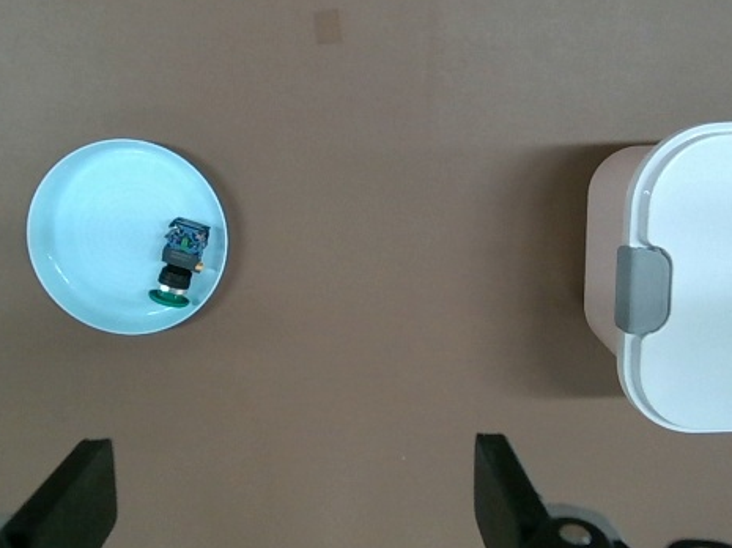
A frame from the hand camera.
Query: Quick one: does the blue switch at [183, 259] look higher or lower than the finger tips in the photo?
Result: higher
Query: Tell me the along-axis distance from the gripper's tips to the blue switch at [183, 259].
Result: 39.0 centimeters
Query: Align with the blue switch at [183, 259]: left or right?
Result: left
